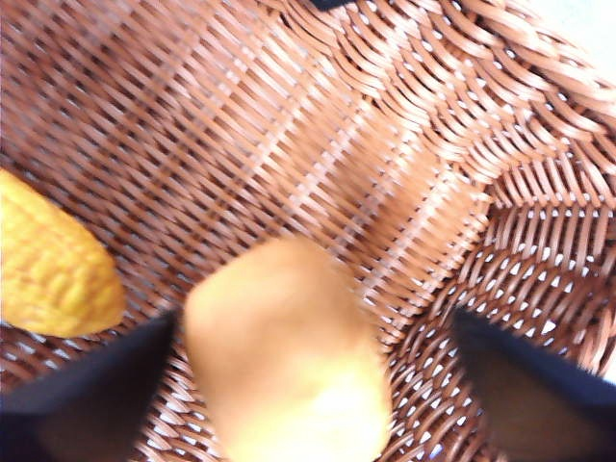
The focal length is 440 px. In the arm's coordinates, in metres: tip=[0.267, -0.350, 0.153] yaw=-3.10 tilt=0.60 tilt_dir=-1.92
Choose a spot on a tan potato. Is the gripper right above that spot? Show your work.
Tan potato: at (290, 357)
Spot straight below the gripper: (314, 319)
Gap right in the picture ≈ -0.013 m
Gap up in the picture ≈ -0.008 m
Picture right, in the arm's axes = (cos(yaw), sin(yaw)) = (cos(-3.10), sin(-3.10)) = (-0.999, -0.042)
Picture up, in the arm's axes = (-sin(yaw), cos(yaw)) = (0.042, -0.999)
Move = gap right × picture right + gap up × picture up = -0.013 × (-0.999, -0.042) + (-0.008) × (0.042, -0.999) = (0.013, 0.009) m
Goal = tip + move = (0.267, -0.350) + (0.013, 0.009) = (0.280, -0.341) m
Length of the move = √(0.013² + 0.009²) = 0.016 m
Lined up (within 0.02 m)? 0.016 < 0.02, so yes
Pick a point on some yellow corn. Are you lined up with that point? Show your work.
Yellow corn: at (53, 261)
Spot straight below the gripper: (314, 319)
Gap right in the picture ≈ -0.081 m
Gap up in the picture ≈ 0.019 m
Picture right, in the arm's axes = (cos(yaw), sin(yaw)) = (cos(-3.10), sin(-3.10)) = (-0.999, -0.042)
Picture up, in the arm's axes = (-sin(yaw), cos(yaw)) = (0.042, -0.999)
Move = gap right × picture right + gap up × picture up = -0.081 × (-0.999, -0.042) + 0.019 × (0.042, -0.999) = (0.082, -0.016) m
Goal = tip + move = (0.267, -0.350) + (0.082, -0.016) = (0.349, -0.366) m
Length of the move = √(0.082² + (-0.016)²) = 0.084 m
Lined up (within 0.02 m)? 0.084 ≥ 0.02, so no
